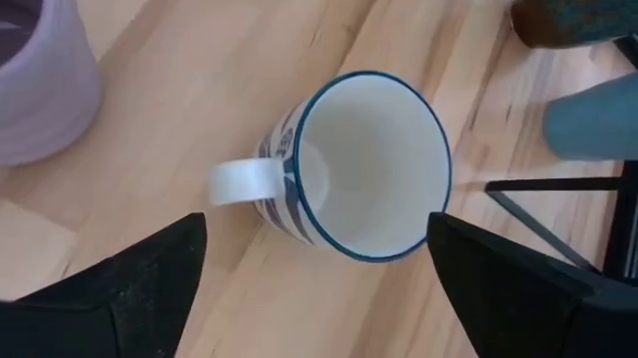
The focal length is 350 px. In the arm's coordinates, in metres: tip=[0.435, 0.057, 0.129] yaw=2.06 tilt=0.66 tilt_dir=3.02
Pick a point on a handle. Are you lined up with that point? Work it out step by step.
Handle: at (245, 180)
Spot straight below the gripper: (221, 223)
Gap right in the picture: about -0.013 m, ignoring height (the point only appears right of the landing spot because of the viewpoint)
Gap up in the picture: about 0.018 m
Picture right, in the arm's axes = (cos(yaw), sin(yaw)) = (cos(2.06), sin(2.06)) = (-0.470, 0.883)
Picture up, in the arm's axes = (-sin(yaw), cos(yaw)) = (-0.883, -0.470)
Move = gap right * picture right + gap up * picture up = -0.013 * (-0.470, 0.883) + 0.018 * (-0.883, -0.470) = (-0.010, -0.020) m
Goal = tip + move = (0.435, 0.057) + (-0.010, -0.020) = (0.425, 0.037) m
Distance to move = sqrt((-0.010)^2 + (-0.020)^2) = 0.022 m
Lined up (within 0.02 m)? 0.022 >= 0.02, so no
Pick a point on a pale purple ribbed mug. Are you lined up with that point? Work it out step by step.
Pale purple ribbed mug: at (22, 82)
Spot straight below the gripper: (221, 223)
Gap right in the picture: about -0.090 m
Gap up in the picture: about 0.044 m
Picture right, in the arm's axes = (cos(yaw), sin(yaw)) = (cos(2.06), sin(2.06)) = (-0.470, 0.883)
Picture up, in the arm's axes = (-sin(yaw), cos(yaw)) = (-0.883, -0.470)
Move = gap right * picture right + gap up * picture up = -0.090 * (-0.470, 0.883) + 0.044 * (-0.883, -0.470) = (0.003, -0.100) m
Goal = tip + move = (0.435, 0.057) + (0.003, -0.100) = (0.438, -0.043) m
Distance to move = sqrt(0.003^2 + (-0.100)^2) = 0.100 m
Lined up (within 0.02 m)? 0.100 >= 0.02, so no
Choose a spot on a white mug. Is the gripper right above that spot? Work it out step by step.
White mug: at (345, 179)
Spot straight below the gripper: (221, 223)
Gap right in the picture: about 0.081 m
Gap up in the picture: about 0.031 m
Picture right, in the arm's axes = (cos(yaw), sin(yaw)) = (cos(2.06), sin(2.06)) = (-0.470, 0.883)
Picture up, in the arm's axes = (-sin(yaw), cos(yaw)) = (-0.883, -0.470)
Move = gap right * picture right + gap up * picture up = 0.081 * (-0.470, 0.883) + 0.031 * (-0.883, -0.470) = (-0.065, 0.057) m
Goal = tip + move = (0.435, 0.057) + (-0.065, 0.057) = (0.370, 0.114) m
Distance to move = sqrt((-0.065)^2 + 0.057^2) = 0.086 m
Lined up (within 0.02 m)? 0.086 >= 0.02, so no
